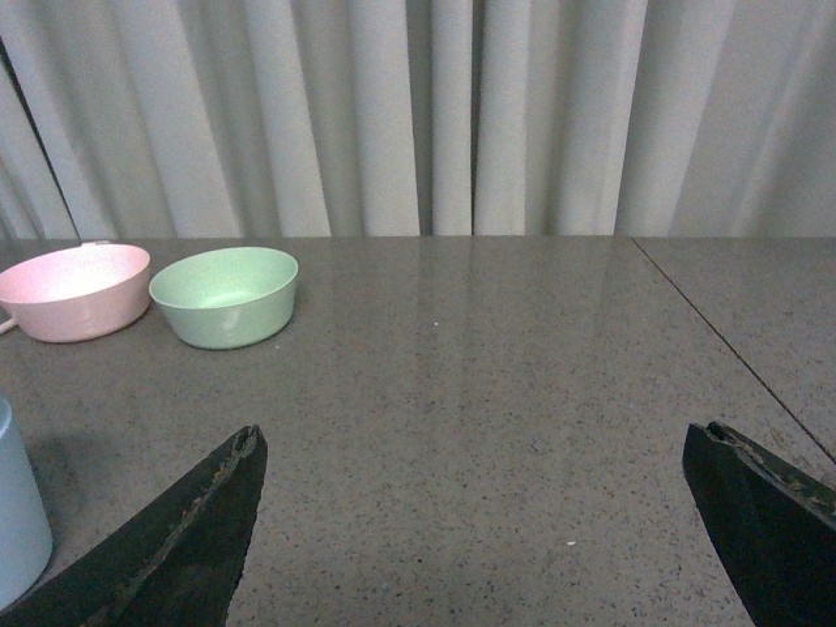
Question: Okay so which is closer to the fingers, the green bowl at <244, 312> or the pink bowl at <82, 303>?
Answer: The green bowl.

